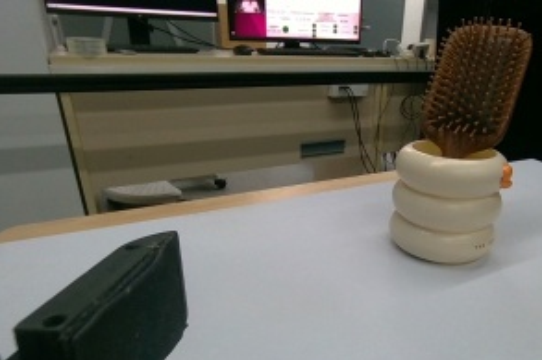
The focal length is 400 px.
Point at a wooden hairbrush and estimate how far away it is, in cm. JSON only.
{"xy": [485, 48], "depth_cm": 37.5}
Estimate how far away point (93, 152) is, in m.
1.311
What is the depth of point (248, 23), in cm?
167.7
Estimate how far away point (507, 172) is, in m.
0.343
